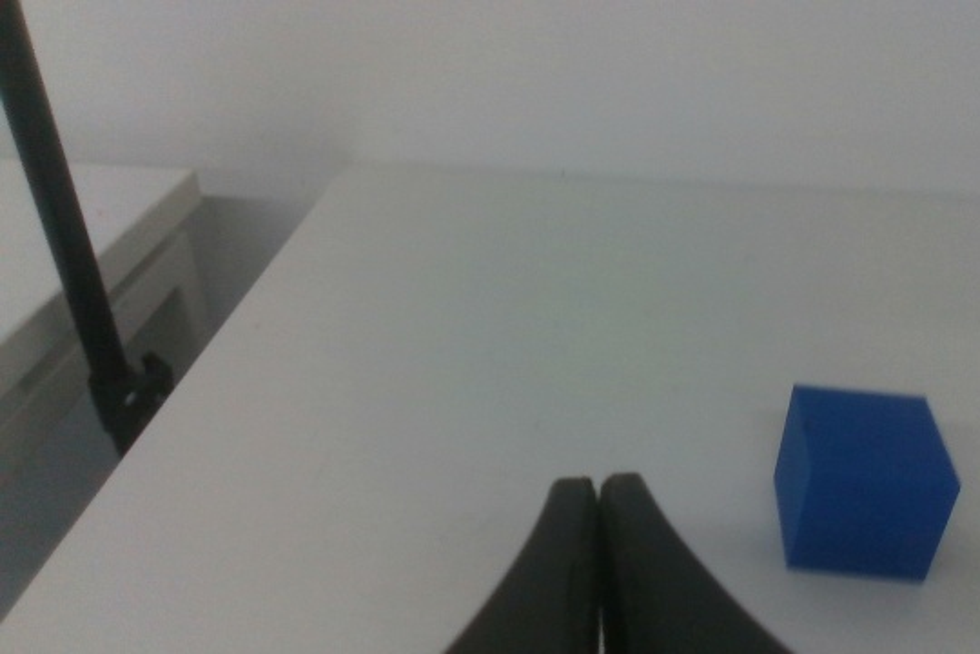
the black pole distance (gripper tips): 15.0 inches
forward distance from the fingertips along the tool axis to the blue cube: 5.6 inches
left or right from the gripper to the blue cube: right
